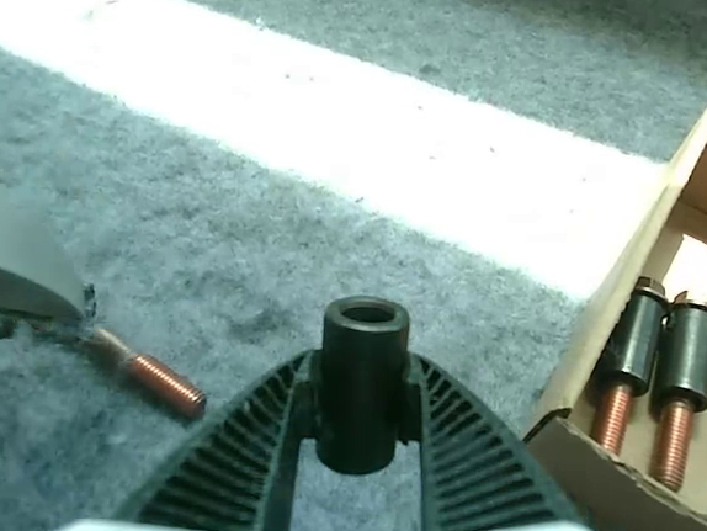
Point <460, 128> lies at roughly 27 centimeters from the camera.
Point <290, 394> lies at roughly 11 centimeters from the camera.
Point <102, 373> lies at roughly 20 centimeters from the camera.
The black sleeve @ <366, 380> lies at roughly 12 centimeters from the camera.
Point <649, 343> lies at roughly 19 centimeters from the camera.
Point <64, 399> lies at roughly 19 centimeters from the camera.
